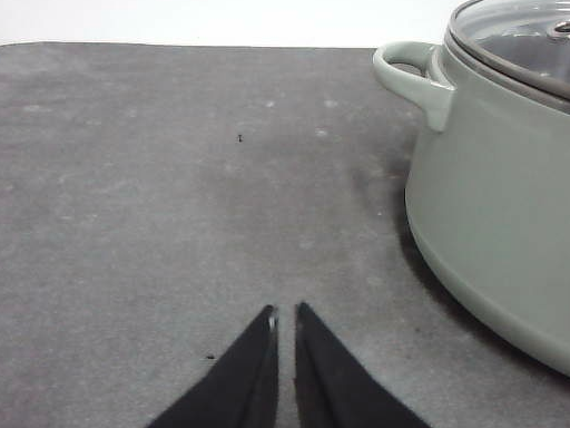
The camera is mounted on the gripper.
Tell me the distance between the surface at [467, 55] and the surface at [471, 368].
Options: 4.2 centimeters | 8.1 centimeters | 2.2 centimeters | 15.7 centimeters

15.7 centimeters

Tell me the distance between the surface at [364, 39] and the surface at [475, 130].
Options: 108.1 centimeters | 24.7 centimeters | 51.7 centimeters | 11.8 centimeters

51.7 centimeters

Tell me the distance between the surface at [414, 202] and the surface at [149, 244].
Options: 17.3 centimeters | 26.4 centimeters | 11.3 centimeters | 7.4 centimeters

17.3 centimeters

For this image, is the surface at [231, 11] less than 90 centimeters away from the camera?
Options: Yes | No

Yes

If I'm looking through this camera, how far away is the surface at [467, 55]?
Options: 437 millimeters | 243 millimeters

243 millimeters

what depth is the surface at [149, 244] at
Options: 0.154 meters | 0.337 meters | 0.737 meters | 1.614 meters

0.337 meters

